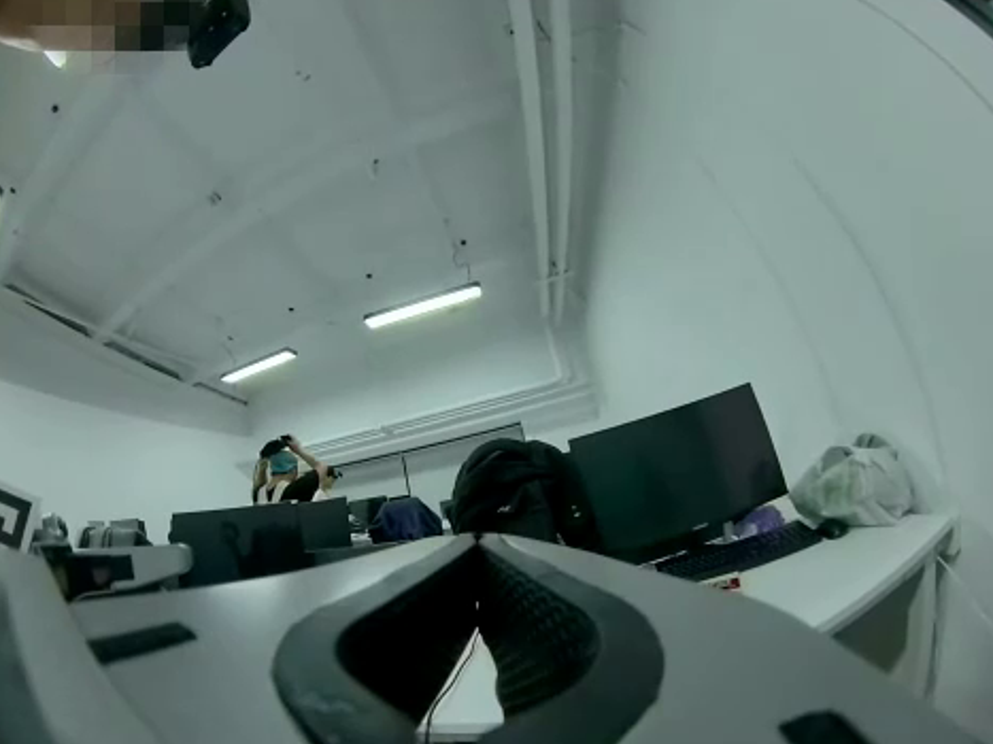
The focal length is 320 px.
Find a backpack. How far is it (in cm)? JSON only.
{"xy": [522, 483], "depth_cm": 68.7}
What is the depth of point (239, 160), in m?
1.535
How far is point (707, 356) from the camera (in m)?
1.319
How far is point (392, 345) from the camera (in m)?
4.152
